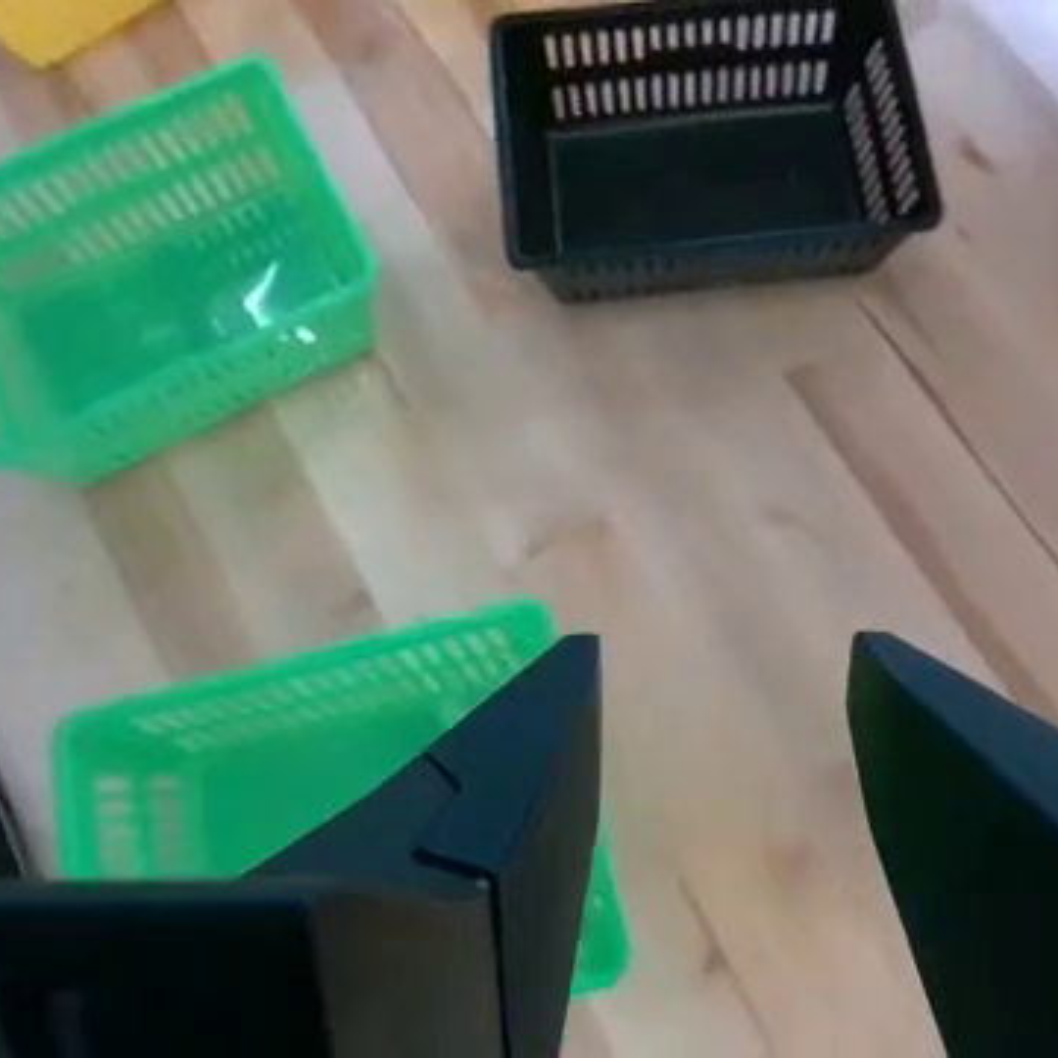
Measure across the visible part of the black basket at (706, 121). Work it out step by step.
Real span ≈ 15.3 cm
Opposite edges: (500, 162), (918, 120)
Span in the image = √((918 − 500)² + (162 − 120)²) = 420 px
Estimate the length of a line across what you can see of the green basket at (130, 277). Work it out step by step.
Real span ≈ 11.6 cm
Opposite edges: (64, 136), (192, 433)
Span in the image = √((192 − 64)² + (433 − 136)²) = 323 px
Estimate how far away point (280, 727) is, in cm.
32.7
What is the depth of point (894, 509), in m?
0.362
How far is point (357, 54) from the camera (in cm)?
42.8
